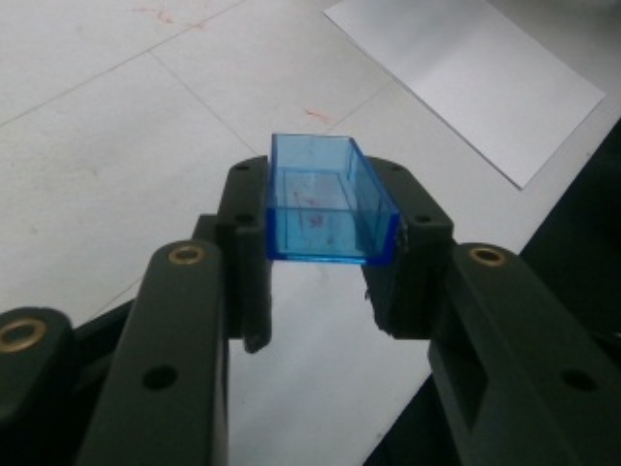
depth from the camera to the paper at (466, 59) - 0.257 m
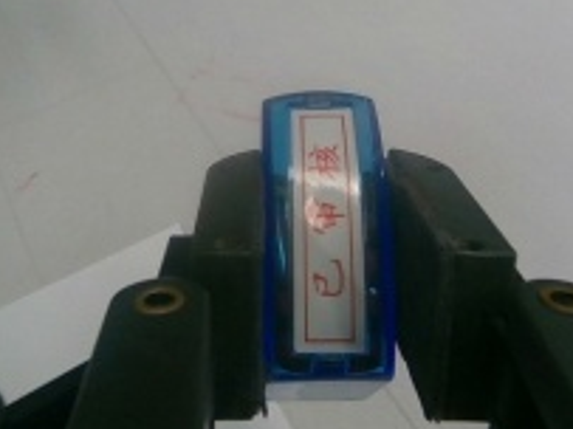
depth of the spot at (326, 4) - 0.332 m
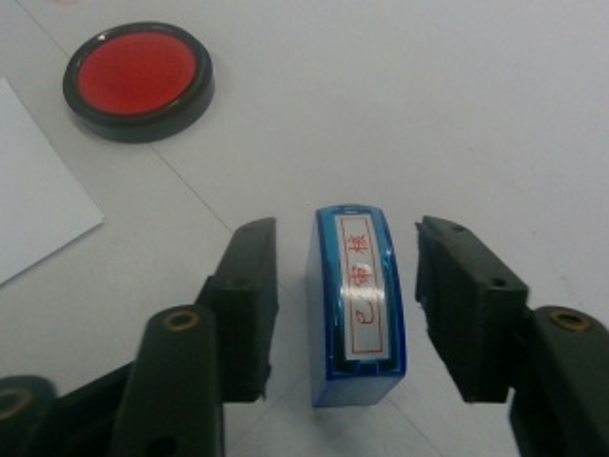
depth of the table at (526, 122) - 0.203 m
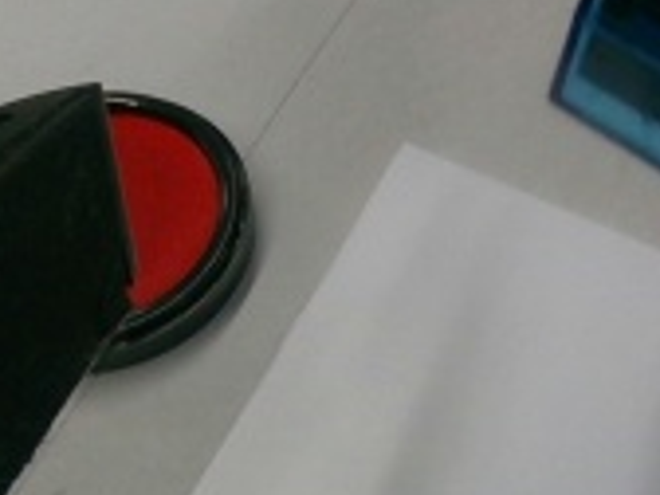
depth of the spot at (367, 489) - 0.184 m
